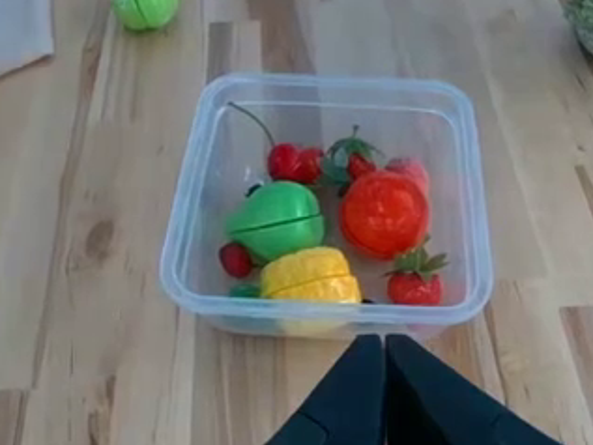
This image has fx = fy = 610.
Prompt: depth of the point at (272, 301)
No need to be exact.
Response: 31cm

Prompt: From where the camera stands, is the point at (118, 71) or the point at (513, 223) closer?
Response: the point at (513, 223)

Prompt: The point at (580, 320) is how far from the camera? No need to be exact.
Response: 36cm

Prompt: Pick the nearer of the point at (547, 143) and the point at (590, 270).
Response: the point at (590, 270)

